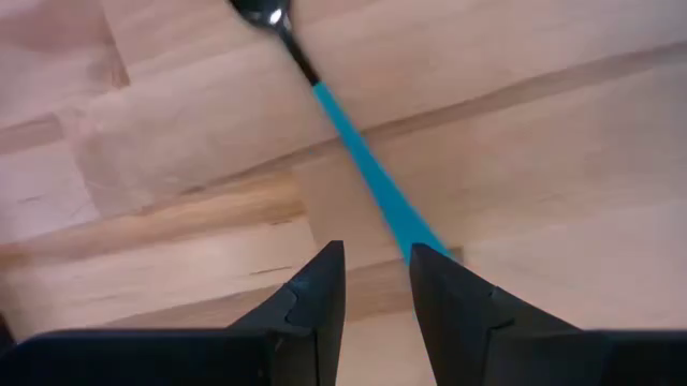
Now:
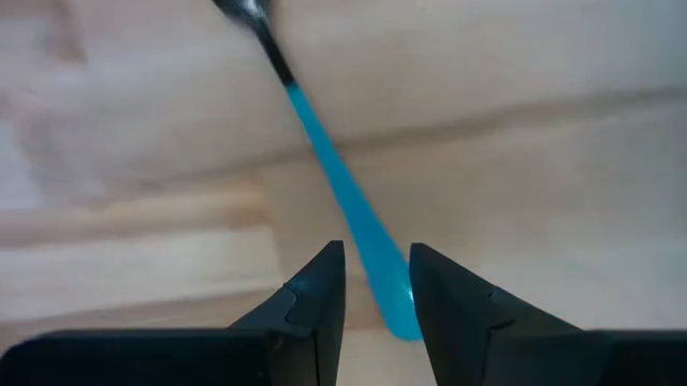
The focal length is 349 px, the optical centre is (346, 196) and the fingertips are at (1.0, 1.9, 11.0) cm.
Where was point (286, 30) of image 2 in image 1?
[305, 29]
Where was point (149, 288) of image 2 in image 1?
[197, 288]
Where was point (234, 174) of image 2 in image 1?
[268, 171]
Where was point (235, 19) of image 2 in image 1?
[258, 24]
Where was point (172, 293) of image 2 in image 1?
[218, 291]
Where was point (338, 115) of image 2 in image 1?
[362, 105]
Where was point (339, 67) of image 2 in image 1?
[358, 59]
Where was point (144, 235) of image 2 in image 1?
[190, 237]
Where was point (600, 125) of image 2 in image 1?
[609, 91]
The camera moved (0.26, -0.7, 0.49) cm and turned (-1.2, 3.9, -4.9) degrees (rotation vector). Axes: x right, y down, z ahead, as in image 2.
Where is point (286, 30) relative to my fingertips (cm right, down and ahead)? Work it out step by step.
Same point in image 1: (305, 29)
Lens distortion: small
Without the rotation = (305, 29) rotated by (1.2, -3.9, 4.9) degrees = (295, 14)
Shift in y = 14 - 30 = -16 px
Pixels from centre = 14 - 196 = -182 px
Depth = (focal length · move down - pixels from centre · move ahead) / shift = (349 · (-0.7) - (-182) · 0.49) / (-16) = (-244.3 - (-89.18)) / (-16) = -155.12 / (-16) = 9.7 cm
Right of the camera = (x - centre x) · depth / focal length = (286 - 346) · 9.7 / 349 = -1.7 cm
Down from the camera = (y - centre y) · depth / focal length = (30 - 196) · 9.7 / 349 = -4.6 cm
From the fingertips = (right, down, depth) - fingertips = (-1.7, -4.6, 9.7) - (1.0, 1.9, 11.0) = (-2.7, -6.5, -1.3) cm
Between the fingers? no
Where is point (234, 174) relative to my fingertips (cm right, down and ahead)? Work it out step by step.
Same point in image 1: (268, 171)
Lens distortion: small
Without the rotation = (268, 171) rotated by (1.2, -3.9, 4.9) degrees = (245, 155)
Shift in y = 155 - 174 = -19 px
Pixels from centre = 155 - 196 = -41 px
Depth = (focal length · move down - pixels from centre · move ahead) / shift = (349 · (-0.7) - (-41) · 0.49) / (-19) = (-244.3 - (-20.09)) / (-19) = -224.21 / (-19) = 11.8 cm
Right of the camera = (x - centre x) · depth / focal length = (234 - 346) · 11.8 / 349 = -3.8 cm
Down from the camera = (y - centre y) · depth / focal length = (174 - 196) · 11.8 / 349 = -0.7 cm
From the fingertips = (right, down, depth) - fingertips = (-3.8, -0.7, 11.8) - (1.0, 1.9, 11.0) = (-4.8, -2.6, 0.8) cm
Between the fingers? no
